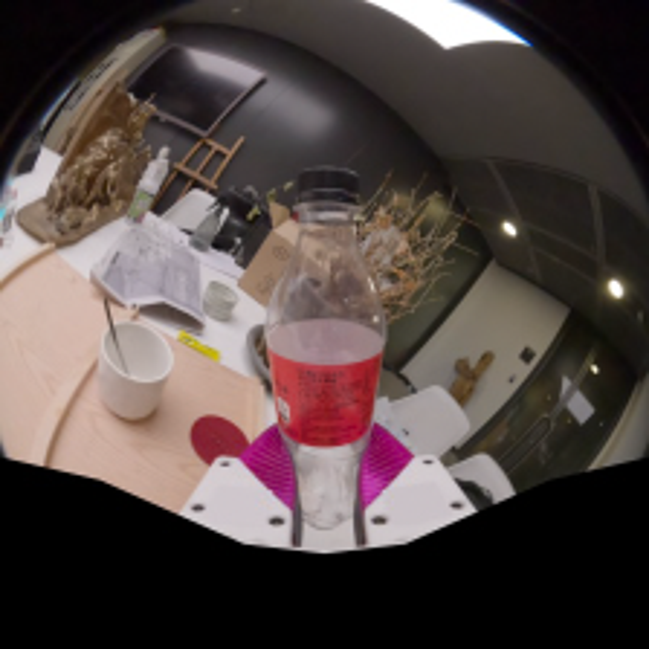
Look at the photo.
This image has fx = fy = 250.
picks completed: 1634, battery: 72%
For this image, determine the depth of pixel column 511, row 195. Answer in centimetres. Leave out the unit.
175.1
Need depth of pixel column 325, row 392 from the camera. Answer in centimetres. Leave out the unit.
9.1
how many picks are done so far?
1634 picks have been completed.
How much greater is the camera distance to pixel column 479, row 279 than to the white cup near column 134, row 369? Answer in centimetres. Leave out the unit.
338.6
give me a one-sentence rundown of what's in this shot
A gripper with magenta fingers holds a clear plastic bottle with a red label and black cap, in front of a cluttered table with a white cup, papers and a carved-looking brown object, in a dark-walled room.
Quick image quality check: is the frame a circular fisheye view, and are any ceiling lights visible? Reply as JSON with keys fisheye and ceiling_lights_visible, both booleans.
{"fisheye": true, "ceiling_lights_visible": true}
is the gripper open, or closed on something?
Closed on something
